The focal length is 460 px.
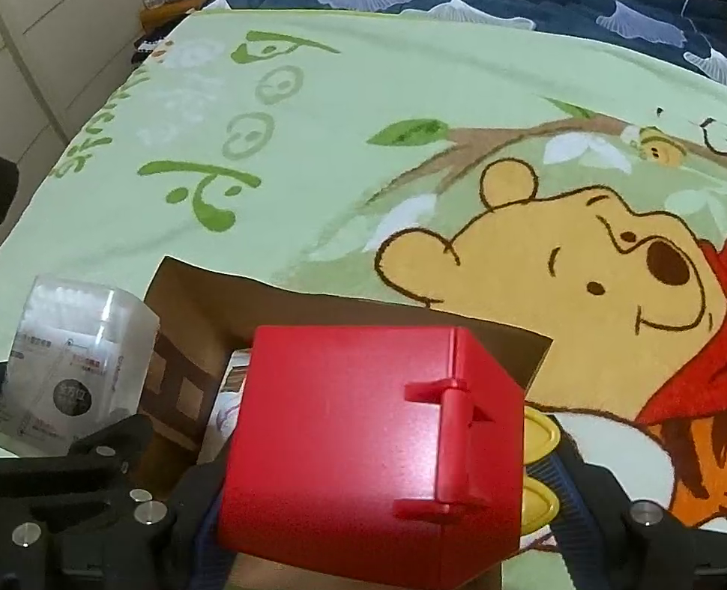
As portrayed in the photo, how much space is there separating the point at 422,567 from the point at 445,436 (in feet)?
0.080

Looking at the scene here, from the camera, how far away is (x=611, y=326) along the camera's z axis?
1.232 feet

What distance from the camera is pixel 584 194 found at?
45.8 centimetres

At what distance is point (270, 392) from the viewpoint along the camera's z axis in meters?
0.094

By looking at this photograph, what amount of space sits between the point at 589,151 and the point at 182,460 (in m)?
0.537

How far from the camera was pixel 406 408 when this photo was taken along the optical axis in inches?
3.24

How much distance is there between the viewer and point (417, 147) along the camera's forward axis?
53.1 centimetres

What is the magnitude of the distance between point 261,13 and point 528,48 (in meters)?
0.537

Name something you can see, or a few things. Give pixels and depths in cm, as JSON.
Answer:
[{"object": "red plastic box", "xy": [369, 452], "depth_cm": 8.1}]

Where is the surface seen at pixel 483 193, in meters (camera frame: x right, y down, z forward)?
(0.131, -0.111, 0.480)

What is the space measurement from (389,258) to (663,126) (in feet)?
1.447

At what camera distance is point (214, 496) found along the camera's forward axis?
8.9 centimetres

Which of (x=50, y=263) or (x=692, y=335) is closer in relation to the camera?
(x=692, y=335)

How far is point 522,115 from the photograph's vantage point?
1.775ft

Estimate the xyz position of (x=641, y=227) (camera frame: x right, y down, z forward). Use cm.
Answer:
(30.0, -7.1, 42.4)

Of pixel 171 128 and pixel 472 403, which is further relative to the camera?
pixel 171 128

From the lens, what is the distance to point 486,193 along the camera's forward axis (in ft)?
1.573

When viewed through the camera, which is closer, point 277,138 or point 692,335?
point 692,335
